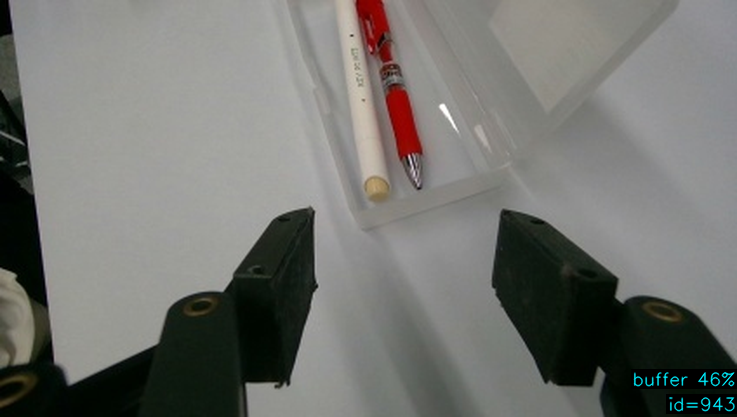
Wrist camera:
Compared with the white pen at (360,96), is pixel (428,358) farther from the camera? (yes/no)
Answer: No
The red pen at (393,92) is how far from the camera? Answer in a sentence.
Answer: I'd say 19.0 cm.
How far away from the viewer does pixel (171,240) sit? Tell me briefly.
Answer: Looks like 18.4 cm.
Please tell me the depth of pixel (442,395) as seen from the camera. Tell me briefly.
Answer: Approximately 14.1 cm.
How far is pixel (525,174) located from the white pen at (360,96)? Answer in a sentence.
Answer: That's roughly 8.9 cm.
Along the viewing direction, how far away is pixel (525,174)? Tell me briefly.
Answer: About 17.5 cm.
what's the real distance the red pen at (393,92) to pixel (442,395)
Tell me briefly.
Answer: Somewhere around 13.8 cm.
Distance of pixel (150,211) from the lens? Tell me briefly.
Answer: 19.2 cm or so.
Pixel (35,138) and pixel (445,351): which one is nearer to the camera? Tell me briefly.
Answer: Should be pixel (445,351).
